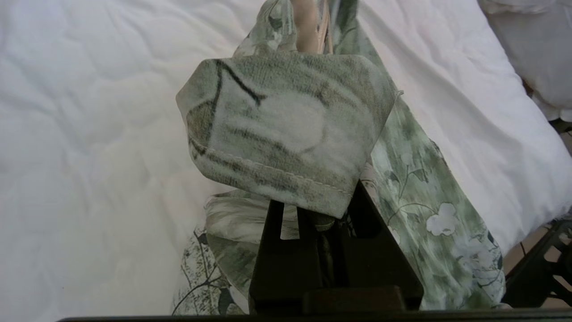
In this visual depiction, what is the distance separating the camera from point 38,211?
0.902 feet

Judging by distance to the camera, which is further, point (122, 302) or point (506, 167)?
point (506, 167)

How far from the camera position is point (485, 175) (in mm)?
417

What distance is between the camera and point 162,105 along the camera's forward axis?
33.4cm

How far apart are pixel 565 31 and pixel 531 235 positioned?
24.42 inches

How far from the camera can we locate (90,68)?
1.063 feet

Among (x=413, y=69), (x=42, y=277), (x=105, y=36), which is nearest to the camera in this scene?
(x=42, y=277)

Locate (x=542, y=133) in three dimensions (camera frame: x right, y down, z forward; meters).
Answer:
(0.425, -0.053, 0.467)

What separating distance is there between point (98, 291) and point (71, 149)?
0.478 feet

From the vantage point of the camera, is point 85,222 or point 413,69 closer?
point 85,222

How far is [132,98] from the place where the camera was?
0.329 metres

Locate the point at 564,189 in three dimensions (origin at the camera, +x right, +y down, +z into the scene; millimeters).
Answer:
(472, 39, 479)

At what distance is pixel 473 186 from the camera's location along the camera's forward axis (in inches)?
16.15

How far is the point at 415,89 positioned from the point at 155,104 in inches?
13.88

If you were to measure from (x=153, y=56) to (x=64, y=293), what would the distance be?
0.269 meters

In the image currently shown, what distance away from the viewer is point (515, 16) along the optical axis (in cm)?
79.3

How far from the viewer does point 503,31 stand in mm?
845

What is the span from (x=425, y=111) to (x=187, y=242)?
1.185ft

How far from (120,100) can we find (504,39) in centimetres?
105.6

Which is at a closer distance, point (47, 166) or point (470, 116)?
point (47, 166)

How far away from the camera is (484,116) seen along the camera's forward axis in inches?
16.83

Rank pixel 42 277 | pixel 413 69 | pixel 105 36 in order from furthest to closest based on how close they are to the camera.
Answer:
pixel 413 69
pixel 105 36
pixel 42 277

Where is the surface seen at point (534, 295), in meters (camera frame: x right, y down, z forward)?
(0.376, 0.195, 0.428)
